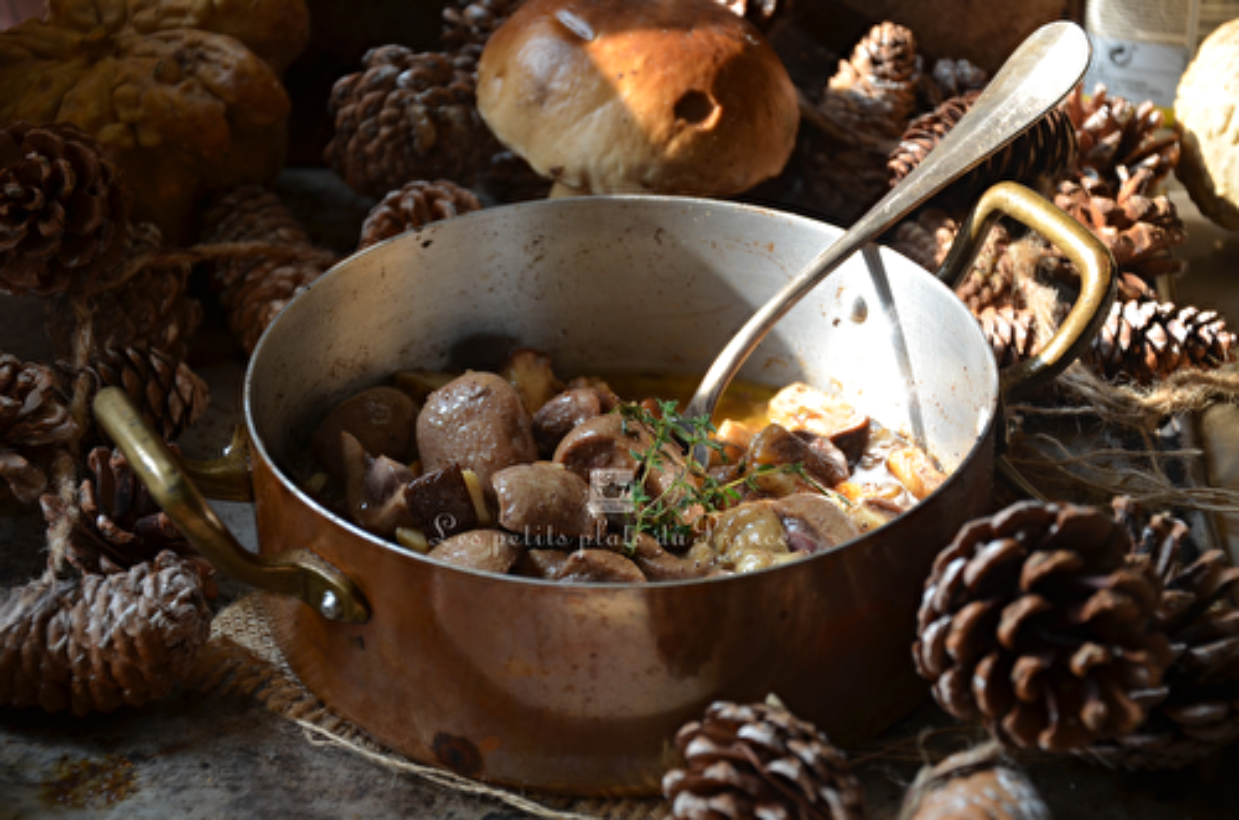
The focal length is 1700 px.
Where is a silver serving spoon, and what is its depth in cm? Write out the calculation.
Position in the image: (942, 167)
Edge pixels: (685, 410), (1081, 33)
Size in pixels = √((1081 − 685)² + (410 − 33)²) = 547 px
Actual size ≈ 16.2 cm
Distance = focal length × actual size / size in pixels = 1700 × 16.2 / 547 = 50.3 cm
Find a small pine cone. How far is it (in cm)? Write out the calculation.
Position in the image: (1041, 628)
Edge pixels: (957, 533), (1133, 729)
Size in pixels = √((1133 − 957)² + (729 − 533)²) = 263 px
Actual size ≈ 5.6 cm
Distance = focal length × actual size / size in pixels = 1700 × 5.6 / 263 = 36.2 cm
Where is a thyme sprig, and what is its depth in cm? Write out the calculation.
Position in the image: (685, 474)
Edge pixels: (630, 454), (831, 491)
Size in pixels = √((831 − 630)² + (491 − 454)²) = 204 px
Actual size ≈ 5.6 cm
Distance = focal length × actual size / size in pixels = 1700 × 5.6 / 204 = 46.7 cm
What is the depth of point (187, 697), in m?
0.447
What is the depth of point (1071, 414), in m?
0.551
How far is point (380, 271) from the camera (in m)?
0.520
